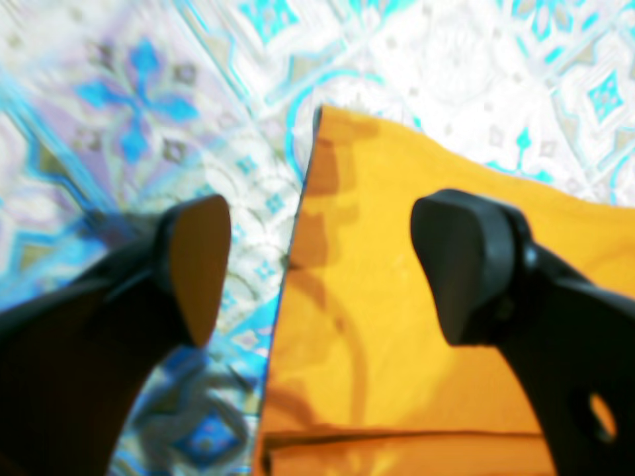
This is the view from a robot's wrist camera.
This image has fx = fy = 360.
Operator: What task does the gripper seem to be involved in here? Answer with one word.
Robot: Folding
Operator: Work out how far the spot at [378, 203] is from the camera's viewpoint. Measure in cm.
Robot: 22.9
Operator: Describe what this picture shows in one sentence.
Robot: Two dark gripper fingers are held open over a piece of orange-yellow cloth lying on a surface with a blue and white tile-like pattern.
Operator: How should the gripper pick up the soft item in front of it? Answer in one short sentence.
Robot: Pinch the cloth gently by an edge or corner and lift it slowly so it doesn't bunch up.
